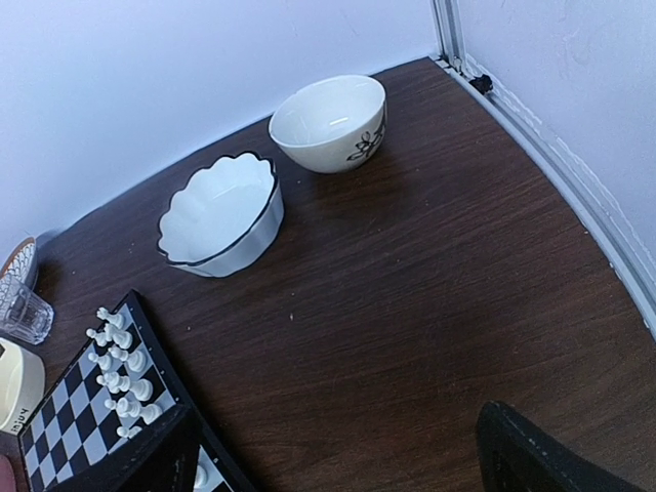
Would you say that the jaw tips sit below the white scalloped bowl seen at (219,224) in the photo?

Yes.

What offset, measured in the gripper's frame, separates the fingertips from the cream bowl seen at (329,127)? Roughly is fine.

Left by 1 centimetre / up by 6 centimetres / forward by 32 centimetres.

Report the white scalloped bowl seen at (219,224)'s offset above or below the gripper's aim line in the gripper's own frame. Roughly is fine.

The gripper's vertical error to the white scalloped bowl seen at (219,224), expressed in its own frame, is 4 centimetres down.

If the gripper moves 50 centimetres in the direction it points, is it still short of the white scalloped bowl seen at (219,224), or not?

No.

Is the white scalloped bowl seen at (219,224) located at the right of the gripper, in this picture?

No.

